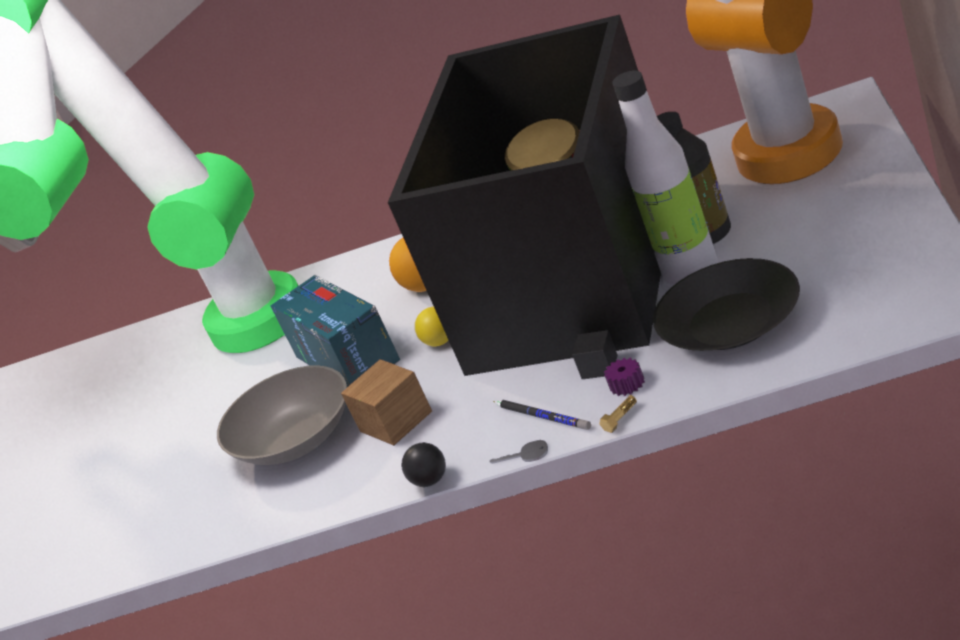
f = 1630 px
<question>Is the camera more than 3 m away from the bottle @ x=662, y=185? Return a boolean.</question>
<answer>False</answer>
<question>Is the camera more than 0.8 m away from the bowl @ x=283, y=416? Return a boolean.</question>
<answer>True</answer>
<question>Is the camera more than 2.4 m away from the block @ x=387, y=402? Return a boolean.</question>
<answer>False</answer>
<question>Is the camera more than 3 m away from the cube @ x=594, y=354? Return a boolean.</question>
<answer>False</answer>
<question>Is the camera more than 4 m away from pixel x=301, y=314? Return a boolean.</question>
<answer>False</answer>
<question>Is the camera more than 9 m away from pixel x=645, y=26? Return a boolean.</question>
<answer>False</answer>
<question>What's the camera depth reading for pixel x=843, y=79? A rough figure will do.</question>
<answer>Approx. 3.3 m</answer>
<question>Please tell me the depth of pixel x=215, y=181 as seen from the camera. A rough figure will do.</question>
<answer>Approx. 1.8 m</answer>
